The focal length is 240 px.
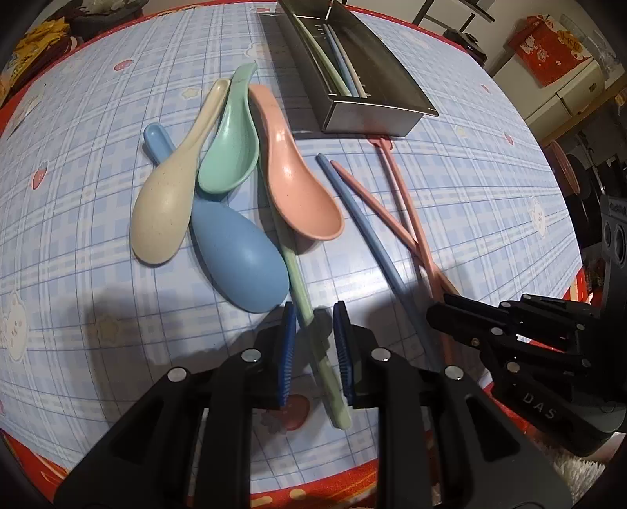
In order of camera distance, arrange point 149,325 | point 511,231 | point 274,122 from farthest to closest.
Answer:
1. point 511,231
2. point 274,122
3. point 149,325

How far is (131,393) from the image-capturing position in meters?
0.094

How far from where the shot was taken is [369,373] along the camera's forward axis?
73 mm

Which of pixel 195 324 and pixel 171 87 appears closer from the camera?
pixel 195 324

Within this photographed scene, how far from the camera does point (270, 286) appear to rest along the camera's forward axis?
122 mm

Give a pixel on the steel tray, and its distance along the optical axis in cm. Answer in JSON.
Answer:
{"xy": [396, 114], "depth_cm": 15.5}

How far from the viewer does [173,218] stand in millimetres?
112

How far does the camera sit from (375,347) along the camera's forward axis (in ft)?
0.282

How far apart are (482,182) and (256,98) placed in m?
0.235

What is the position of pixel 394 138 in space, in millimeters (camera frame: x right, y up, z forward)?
(72, 100, 188)

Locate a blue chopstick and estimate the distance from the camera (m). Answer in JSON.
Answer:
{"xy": [361, 219], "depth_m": 0.153}

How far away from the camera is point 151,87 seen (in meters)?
0.149

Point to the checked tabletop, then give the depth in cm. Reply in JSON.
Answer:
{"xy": [490, 204], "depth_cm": 20.1}

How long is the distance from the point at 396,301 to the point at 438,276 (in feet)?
0.132

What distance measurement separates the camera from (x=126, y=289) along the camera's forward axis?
0.111m

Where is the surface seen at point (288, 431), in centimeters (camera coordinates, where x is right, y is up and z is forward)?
(-1.5, -10.5, 11.2)

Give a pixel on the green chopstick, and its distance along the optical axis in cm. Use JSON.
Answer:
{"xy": [310, 309], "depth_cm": 13.3}

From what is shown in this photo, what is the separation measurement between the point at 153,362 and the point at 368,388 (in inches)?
4.60

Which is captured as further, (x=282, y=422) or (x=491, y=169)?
(x=491, y=169)

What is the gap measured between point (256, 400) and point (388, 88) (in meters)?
0.260

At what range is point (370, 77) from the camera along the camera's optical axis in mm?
203
